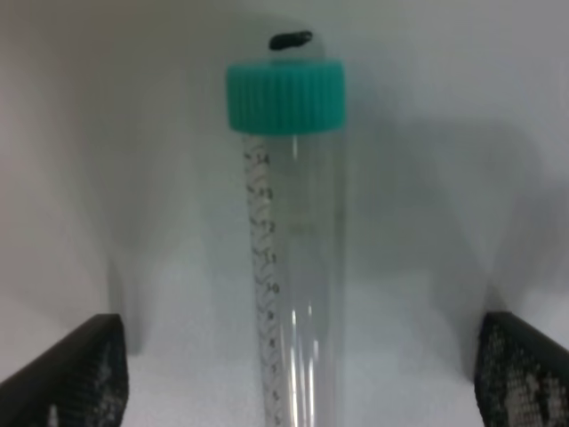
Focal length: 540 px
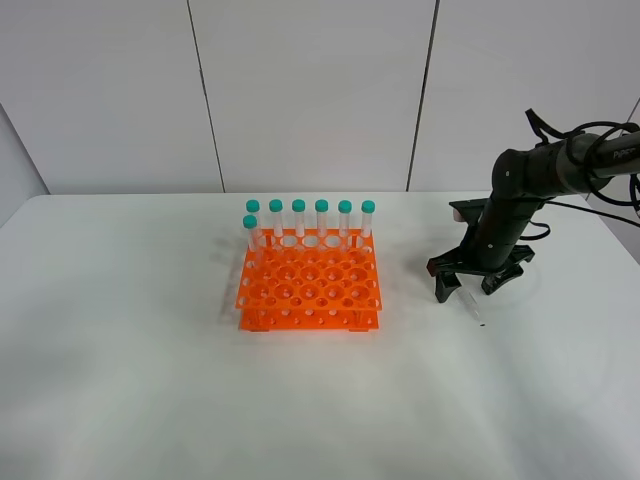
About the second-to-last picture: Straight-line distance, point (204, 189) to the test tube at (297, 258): 2.7 cm.
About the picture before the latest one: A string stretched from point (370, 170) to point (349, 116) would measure 1.3 cm.
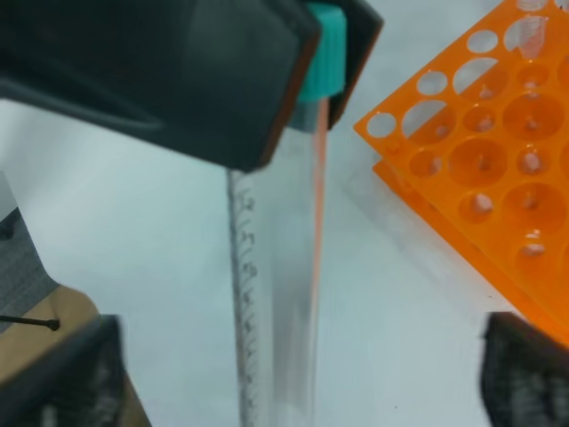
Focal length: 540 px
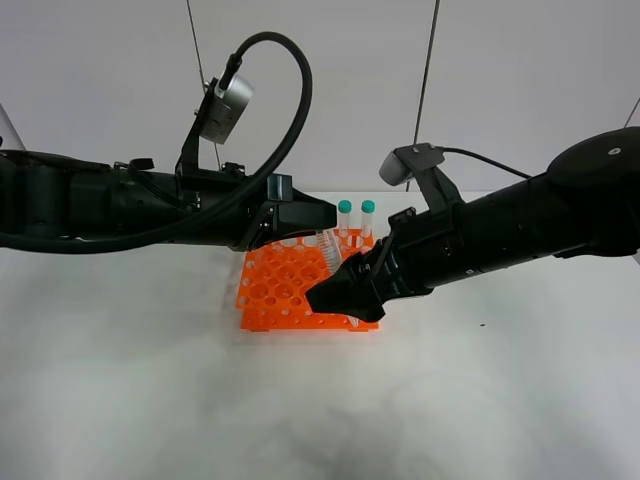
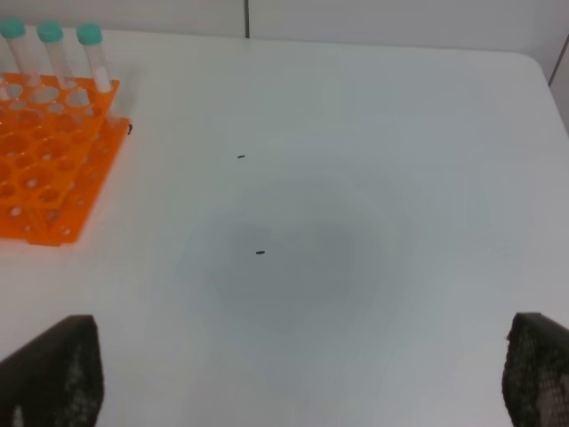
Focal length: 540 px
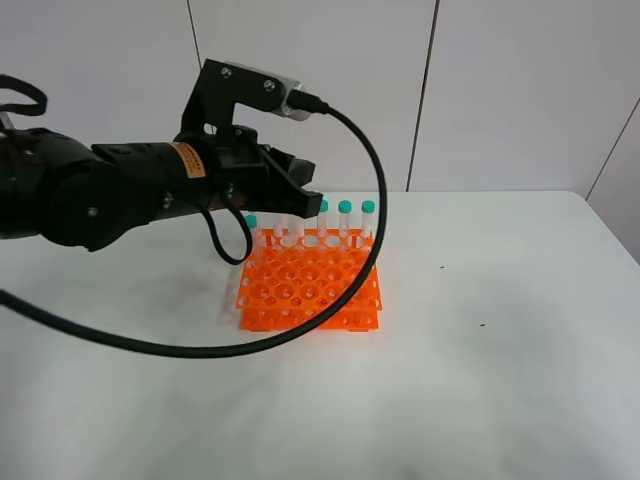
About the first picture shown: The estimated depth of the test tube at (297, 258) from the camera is 12.6 cm.
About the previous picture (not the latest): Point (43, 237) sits 47.1 cm from the camera.
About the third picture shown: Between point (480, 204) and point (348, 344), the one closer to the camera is point (480, 204).
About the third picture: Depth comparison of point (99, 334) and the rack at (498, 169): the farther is the rack at (498, 169).
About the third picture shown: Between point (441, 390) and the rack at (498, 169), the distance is 12.1 cm.
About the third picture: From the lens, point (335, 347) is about 32.4 cm away.
